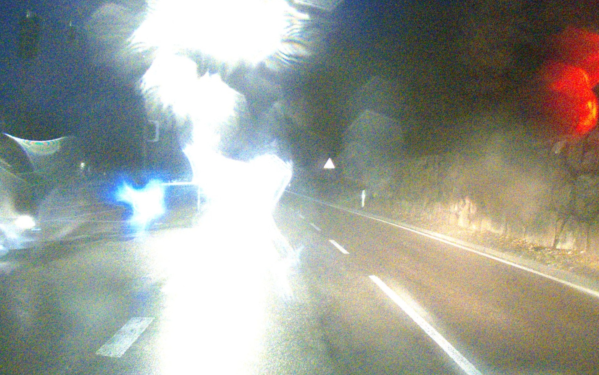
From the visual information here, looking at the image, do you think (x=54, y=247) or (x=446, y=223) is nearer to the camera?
(x=54, y=247)

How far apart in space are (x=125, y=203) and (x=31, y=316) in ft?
40.6

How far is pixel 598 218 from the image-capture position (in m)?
10.8

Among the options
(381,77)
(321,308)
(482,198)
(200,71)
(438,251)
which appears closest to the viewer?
(321,308)

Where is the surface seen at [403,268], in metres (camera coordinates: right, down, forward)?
(1.91, 1.41, 10.56)

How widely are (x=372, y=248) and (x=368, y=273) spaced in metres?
3.56

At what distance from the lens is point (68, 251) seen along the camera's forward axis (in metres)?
12.8

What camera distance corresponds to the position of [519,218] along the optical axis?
1435 cm

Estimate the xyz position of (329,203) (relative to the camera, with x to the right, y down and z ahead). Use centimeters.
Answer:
(240, 119, 4529)

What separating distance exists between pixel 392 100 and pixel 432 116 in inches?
179

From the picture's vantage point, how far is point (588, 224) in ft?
36.3

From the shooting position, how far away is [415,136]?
120ft

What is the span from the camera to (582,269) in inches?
386

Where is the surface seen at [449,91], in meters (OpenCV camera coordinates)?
(7.94, -4.82, 30.40)

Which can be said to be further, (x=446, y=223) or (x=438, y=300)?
(x=446, y=223)

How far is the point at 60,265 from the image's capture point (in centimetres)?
1047

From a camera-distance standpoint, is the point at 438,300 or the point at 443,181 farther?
the point at 443,181

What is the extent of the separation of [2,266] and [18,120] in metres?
31.2

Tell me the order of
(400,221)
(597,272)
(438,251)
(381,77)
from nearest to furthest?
1. (597,272)
2. (438,251)
3. (400,221)
4. (381,77)

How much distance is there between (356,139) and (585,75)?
3319cm

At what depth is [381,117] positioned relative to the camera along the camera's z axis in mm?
43209

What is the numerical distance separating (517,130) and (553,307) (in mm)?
17721

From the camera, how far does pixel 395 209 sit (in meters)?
25.5
